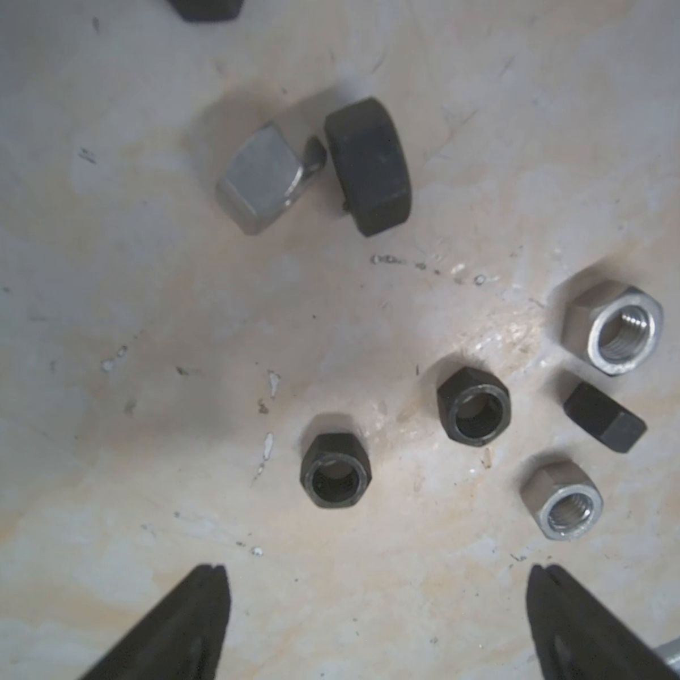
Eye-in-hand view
### If something is placed just left of the loose nuts at (604, 416) in the picture, is it on the side of the loose nuts at (604, 416) that faces the silvery nut at (260, 182)?
yes

### If the loose nuts at (604, 416) and the silvery nut at (260, 182) were both pushed leftward across the camera's view, which of the loose nuts at (604, 416) or the silvery nut at (260, 182) would be in the lead?
the silvery nut

### If the camera focused exactly on the silvery nut at (260, 182), would the loose nuts at (604, 416) be blurred because it lies behind the focus or in front of the focus?
behind the focus

